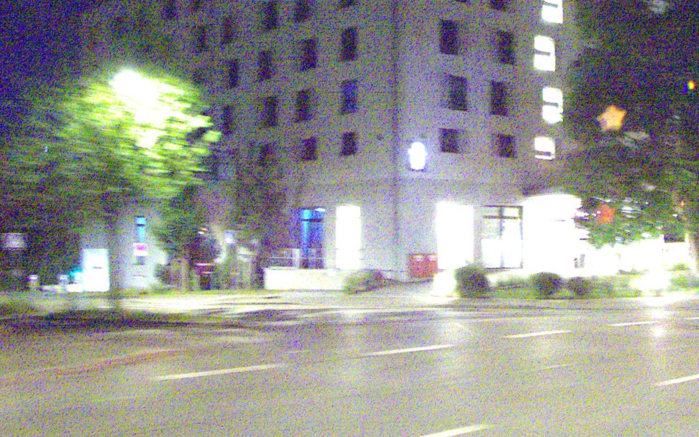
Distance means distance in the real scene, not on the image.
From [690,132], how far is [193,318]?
15.2 meters

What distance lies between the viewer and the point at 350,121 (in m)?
30.4

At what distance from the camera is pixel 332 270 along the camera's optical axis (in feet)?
93.6

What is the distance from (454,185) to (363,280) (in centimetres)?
765

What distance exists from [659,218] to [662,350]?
15.0 meters

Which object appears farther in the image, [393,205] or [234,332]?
[393,205]

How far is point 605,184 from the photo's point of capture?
772 inches

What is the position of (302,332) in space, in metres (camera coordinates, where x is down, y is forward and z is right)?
(2.08, 10.46, -0.88)

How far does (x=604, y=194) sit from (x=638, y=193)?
986 mm

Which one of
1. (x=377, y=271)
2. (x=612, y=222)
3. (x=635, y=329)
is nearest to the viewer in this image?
(x=635, y=329)

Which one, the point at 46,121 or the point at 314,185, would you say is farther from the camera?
the point at 314,185

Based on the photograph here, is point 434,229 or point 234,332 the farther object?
point 434,229

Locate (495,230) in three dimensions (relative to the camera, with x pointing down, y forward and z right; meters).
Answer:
(0.65, 31.24, 8.30)

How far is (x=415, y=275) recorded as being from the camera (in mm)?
28087

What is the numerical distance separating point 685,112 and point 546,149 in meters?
15.5

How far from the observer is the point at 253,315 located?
48.6 feet

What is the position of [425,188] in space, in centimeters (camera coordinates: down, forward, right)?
(-151, 2905, 398)

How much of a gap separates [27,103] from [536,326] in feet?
49.8

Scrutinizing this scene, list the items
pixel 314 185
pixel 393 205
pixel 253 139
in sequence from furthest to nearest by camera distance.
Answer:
pixel 253 139, pixel 314 185, pixel 393 205

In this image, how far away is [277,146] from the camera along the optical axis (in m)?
33.7

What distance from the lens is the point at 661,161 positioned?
1644 centimetres

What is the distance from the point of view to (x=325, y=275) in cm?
2868

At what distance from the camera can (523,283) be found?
76.0 ft
